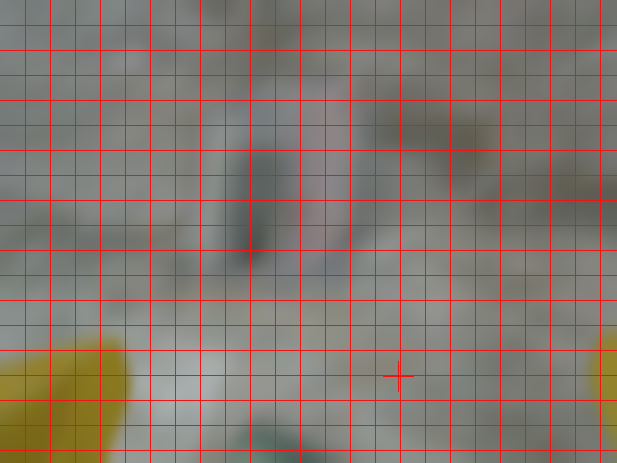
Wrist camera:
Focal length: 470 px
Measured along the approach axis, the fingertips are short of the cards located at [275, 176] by 21 centimetres.
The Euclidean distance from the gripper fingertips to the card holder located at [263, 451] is 20 centimetres.
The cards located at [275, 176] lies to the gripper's left.
